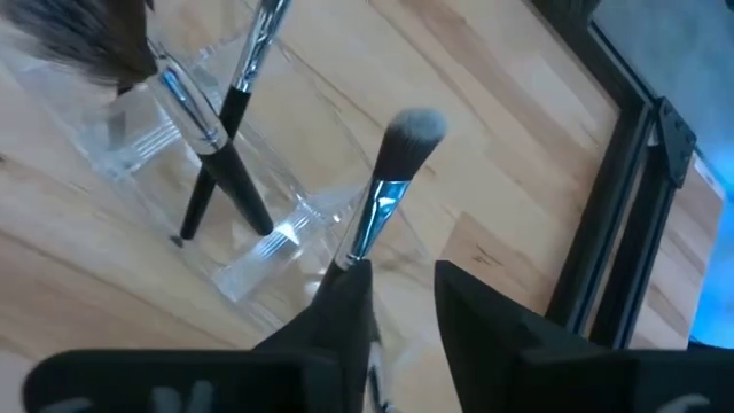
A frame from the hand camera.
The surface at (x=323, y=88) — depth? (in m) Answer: 0.211 meters
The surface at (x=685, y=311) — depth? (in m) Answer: 0.319 meters
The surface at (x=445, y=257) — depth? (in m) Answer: 0.237 meters
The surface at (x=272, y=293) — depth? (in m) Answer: 0.189 meters
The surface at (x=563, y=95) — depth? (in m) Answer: 0.294 meters
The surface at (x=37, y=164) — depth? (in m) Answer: 0.155 meters
